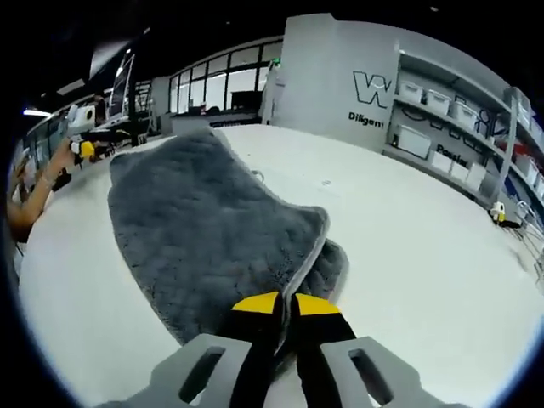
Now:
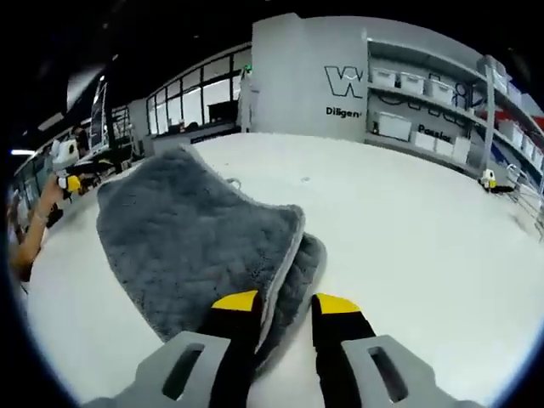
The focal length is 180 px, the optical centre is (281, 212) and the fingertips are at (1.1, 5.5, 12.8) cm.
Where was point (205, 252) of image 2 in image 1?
[227, 246]
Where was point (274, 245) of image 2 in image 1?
[297, 247]
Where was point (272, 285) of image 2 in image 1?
[288, 286]
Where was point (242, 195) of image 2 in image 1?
[268, 191]
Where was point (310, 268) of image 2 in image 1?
[333, 275]
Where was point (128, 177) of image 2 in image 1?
[148, 153]
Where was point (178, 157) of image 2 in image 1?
[206, 141]
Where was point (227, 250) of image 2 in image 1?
[249, 246]
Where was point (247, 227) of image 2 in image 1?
[271, 224]
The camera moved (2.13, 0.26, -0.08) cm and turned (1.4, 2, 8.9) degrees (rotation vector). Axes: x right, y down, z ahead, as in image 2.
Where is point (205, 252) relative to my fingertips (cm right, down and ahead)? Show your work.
Same point in image 1: (227, 246)
Lens distortion: too large to triangulate
Estimated depth ≈ 15.0 cm
Right of the camera ≈ -6.9 cm
Down from the camera ≈ 3.7 cm
Offset = (right, down, depth) − fingertips = (-6.9, 3.7, 15.0) − (1.1, 5.5, 12.8) = (-8.0, -1.8, 2.2) cm
Between the fingers? no
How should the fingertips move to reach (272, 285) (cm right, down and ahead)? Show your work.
Same point in image 1: (288, 286)
Lens distortion: too large to triangulate
Estimated depth ≈ 11.9 cm
Right of the camera ≈ -0.7 cm
Down from the camera ≈ 5.2 cm
Offset = (right, down, depth) − fingertips = (-0.7, 5.2, 11.9) − (1.1, 5.5, 12.8) = (-1.8, -0.3, -0.9) cm
Between the fingers? yes
